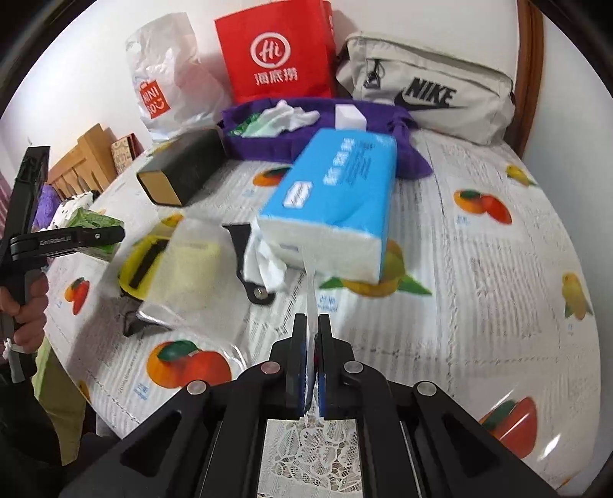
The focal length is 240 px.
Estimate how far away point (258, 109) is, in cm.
43.3
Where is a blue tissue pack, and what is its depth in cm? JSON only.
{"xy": [337, 199], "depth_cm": 15.6}
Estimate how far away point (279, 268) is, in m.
0.170
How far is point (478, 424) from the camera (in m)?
0.044
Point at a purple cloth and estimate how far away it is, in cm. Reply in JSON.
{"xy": [268, 142], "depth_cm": 28.9}
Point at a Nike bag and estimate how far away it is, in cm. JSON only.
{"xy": [425, 96], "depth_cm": 30.6}
